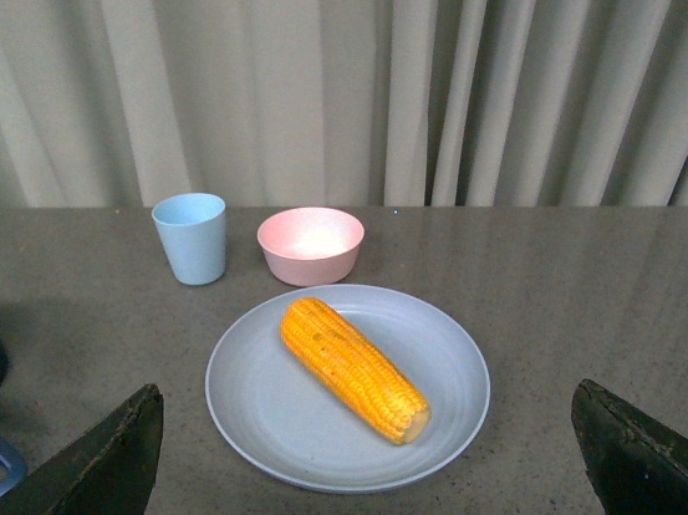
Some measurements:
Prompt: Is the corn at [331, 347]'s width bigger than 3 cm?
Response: yes

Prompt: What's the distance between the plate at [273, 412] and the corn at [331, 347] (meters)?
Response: about 0.068 m

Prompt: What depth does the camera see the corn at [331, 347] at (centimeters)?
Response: about 38.7 cm

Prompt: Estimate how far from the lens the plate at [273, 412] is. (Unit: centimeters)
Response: about 38.8 cm

